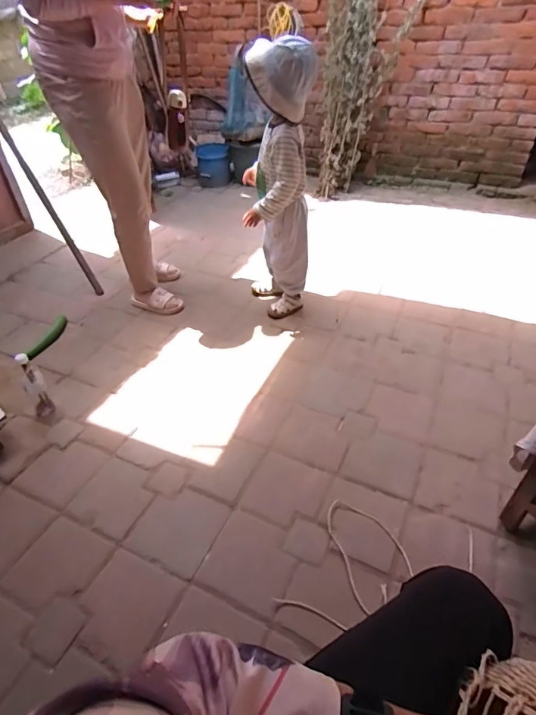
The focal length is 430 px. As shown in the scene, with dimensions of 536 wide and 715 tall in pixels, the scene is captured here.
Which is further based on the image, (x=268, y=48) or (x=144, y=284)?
(x=144, y=284)

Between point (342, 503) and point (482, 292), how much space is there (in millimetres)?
1363

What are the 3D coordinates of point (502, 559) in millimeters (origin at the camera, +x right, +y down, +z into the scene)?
(565, 486, 1039)

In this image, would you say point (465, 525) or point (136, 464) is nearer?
point (465, 525)

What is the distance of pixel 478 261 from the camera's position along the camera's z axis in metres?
2.23

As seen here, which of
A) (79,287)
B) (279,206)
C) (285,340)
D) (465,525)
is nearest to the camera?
(465,525)

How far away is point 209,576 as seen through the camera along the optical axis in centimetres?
99.6

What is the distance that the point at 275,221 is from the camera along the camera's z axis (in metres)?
1.56

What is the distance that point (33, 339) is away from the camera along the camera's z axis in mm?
1825

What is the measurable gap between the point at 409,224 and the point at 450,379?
4.662 feet

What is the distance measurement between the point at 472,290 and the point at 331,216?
1.11 m

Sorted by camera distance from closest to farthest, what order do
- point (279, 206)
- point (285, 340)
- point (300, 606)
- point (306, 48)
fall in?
point (300, 606) → point (306, 48) → point (279, 206) → point (285, 340)

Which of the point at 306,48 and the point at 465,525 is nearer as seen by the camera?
the point at 465,525

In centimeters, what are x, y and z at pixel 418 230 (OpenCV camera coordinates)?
(88.9, -75.1, 253.1)

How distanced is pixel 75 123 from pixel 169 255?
0.88 meters

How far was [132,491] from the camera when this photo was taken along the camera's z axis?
1.18 meters

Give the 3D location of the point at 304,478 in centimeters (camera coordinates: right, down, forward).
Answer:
(10.3, 33.9, 120.0)

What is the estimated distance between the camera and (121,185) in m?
1.59

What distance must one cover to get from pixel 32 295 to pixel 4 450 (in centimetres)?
98.1

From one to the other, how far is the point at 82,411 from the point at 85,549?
51.4 cm

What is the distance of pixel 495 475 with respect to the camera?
3.958 ft

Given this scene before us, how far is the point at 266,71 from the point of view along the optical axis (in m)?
1.23

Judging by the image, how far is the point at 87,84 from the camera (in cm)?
137.6
